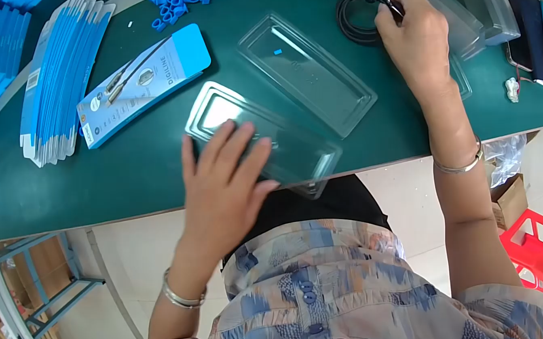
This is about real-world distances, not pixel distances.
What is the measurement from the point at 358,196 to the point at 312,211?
0.381 feet

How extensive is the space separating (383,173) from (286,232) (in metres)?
0.789

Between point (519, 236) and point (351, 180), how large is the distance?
5.066ft

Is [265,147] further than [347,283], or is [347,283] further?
[265,147]

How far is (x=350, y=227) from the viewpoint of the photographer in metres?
0.374

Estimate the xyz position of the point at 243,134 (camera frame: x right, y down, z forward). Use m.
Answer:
(-0.029, -0.036, 0.252)

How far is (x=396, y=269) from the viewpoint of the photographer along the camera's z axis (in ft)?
0.694

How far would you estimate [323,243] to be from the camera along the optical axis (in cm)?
36.0

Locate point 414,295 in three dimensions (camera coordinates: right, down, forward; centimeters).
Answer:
(12.5, 11.7, 17.7)

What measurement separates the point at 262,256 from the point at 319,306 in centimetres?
17.5

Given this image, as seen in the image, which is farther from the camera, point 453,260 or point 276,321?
point 453,260

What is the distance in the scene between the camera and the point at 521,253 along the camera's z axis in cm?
82.2

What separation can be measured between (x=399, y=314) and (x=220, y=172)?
0.678 ft

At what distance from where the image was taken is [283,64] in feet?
0.848

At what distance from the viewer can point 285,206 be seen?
16.41 inches

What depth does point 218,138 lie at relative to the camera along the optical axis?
0.798 feet

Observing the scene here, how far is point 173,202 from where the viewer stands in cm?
28.7

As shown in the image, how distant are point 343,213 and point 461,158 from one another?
0.218m

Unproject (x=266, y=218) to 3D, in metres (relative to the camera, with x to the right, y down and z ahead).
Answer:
(-0.009, 0.083, 0.414)

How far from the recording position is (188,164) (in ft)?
0.821
